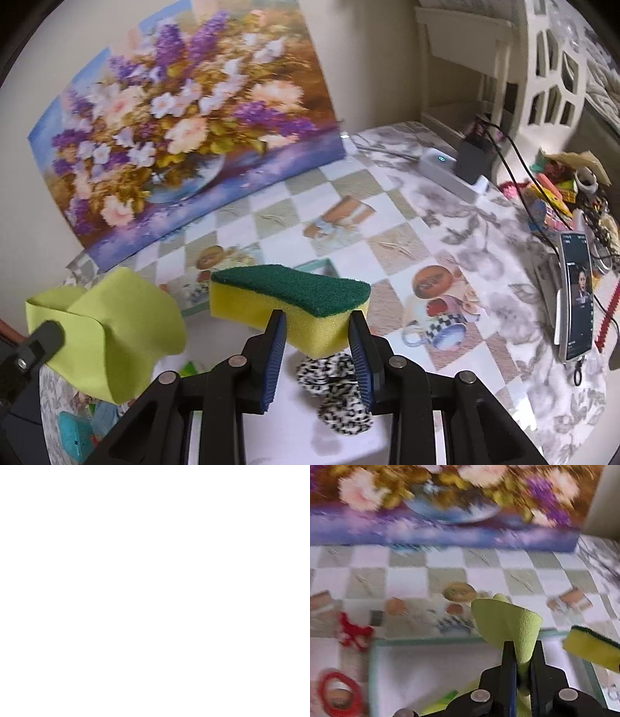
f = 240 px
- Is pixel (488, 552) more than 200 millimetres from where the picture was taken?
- Yep.
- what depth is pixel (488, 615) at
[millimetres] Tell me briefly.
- About 142 millimetres from the camera.
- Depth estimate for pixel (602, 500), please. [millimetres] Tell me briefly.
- Close to 519 millimetres.
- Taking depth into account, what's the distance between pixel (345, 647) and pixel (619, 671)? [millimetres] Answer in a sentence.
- That's roughly 330 millimetres.
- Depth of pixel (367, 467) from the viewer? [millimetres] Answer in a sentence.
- Pixel (367, 467) sits about 330 millimetres away.
